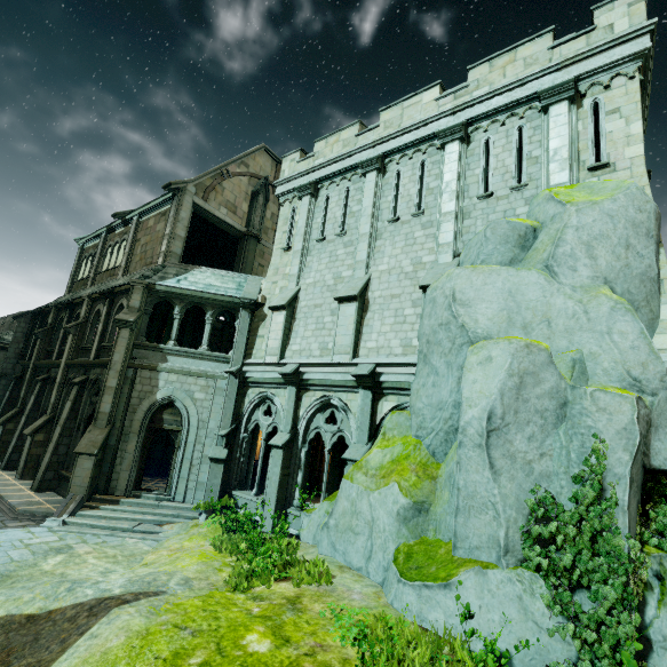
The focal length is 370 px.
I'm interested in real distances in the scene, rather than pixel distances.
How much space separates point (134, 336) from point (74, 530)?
7.18m

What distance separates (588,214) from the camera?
28.2 ft

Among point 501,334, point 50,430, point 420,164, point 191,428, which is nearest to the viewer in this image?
point 501,334

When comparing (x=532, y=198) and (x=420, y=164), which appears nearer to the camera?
(x=532, y=198)

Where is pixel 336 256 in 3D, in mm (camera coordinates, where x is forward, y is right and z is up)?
(14736, 134, 3051)

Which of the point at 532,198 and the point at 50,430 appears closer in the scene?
the point at 532,198

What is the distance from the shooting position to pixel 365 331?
1256cm

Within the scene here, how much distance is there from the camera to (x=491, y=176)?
11751mm

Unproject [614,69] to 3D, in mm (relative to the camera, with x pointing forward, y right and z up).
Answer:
(10381, 7757, 7275)

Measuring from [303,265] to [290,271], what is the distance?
2.58ft

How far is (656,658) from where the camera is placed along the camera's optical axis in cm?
543

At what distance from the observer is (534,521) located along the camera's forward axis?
20.0ft

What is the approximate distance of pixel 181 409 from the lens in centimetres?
1497

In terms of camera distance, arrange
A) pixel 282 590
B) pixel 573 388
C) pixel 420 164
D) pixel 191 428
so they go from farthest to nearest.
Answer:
pixel 191 428, pixel 420 164, pixel 282 590, pixel 573 388

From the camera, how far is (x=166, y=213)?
19145 millimetres

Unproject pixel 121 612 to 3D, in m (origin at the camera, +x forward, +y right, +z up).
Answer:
(6.00, -3.57, -4.71)

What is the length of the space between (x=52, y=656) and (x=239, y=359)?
35.1 feet

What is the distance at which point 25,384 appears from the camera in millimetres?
20455

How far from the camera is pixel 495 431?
6.58 m

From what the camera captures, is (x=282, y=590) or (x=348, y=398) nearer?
(x=282, y=590)

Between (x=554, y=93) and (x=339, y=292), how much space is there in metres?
8.54

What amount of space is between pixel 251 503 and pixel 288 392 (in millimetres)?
4403

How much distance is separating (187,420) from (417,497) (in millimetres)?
10366
